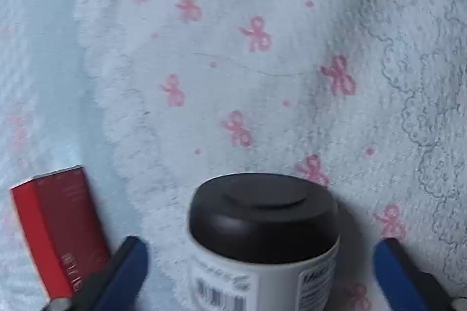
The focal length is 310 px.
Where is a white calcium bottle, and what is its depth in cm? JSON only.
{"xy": [265, 233], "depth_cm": 8.4}
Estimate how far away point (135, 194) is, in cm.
15.9
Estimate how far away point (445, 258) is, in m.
0.105
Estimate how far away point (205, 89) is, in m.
0.131
